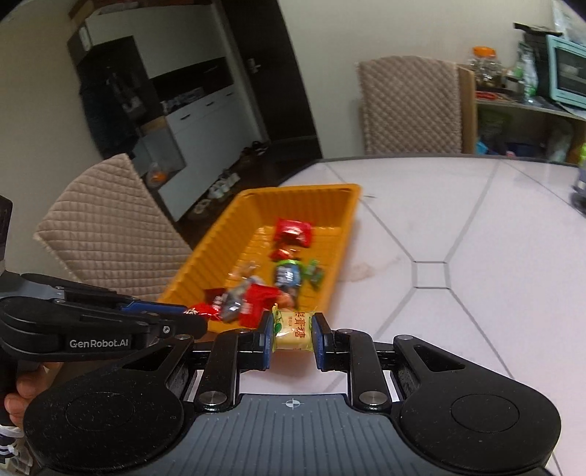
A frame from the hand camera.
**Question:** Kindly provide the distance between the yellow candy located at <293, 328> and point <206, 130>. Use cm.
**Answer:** ~264 cm

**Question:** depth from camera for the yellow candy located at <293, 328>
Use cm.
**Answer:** ~14 cm

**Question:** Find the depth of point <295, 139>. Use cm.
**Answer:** ~308 cm

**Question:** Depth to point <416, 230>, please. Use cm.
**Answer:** ~39 cm

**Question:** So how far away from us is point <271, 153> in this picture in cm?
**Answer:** ~296 cm

